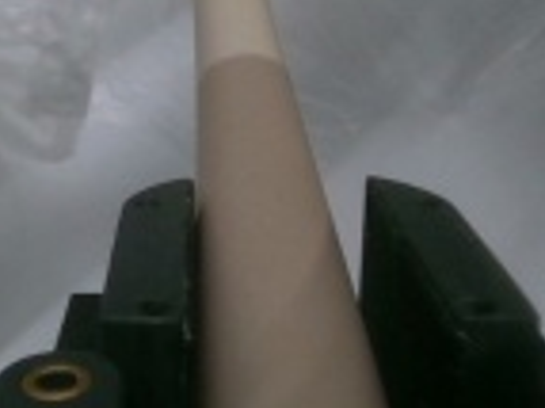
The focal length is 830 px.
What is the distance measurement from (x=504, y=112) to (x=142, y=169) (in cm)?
16.8

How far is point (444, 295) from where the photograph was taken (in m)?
0.082

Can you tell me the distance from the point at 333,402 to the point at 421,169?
288 millimetres

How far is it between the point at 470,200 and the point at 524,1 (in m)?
0.136

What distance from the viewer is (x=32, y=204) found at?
316mm

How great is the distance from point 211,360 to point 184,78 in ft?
0.950

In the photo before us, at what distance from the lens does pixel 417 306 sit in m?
0.087

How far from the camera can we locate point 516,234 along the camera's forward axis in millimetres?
347

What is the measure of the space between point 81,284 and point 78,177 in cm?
4.8

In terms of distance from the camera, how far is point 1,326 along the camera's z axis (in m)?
0.286

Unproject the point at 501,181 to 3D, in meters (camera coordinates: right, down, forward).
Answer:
(0.096, -0.010, 0.362)

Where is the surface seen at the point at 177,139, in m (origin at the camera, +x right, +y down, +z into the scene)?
(-0.041, -0.027, 0.345)

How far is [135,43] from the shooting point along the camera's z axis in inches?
14.61

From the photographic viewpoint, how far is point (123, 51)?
1.207 ft

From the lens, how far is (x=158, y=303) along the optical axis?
0.257 ft

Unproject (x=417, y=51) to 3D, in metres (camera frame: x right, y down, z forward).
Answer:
(0.067, -0.072, 0.400)

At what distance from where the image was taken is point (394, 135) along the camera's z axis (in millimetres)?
367
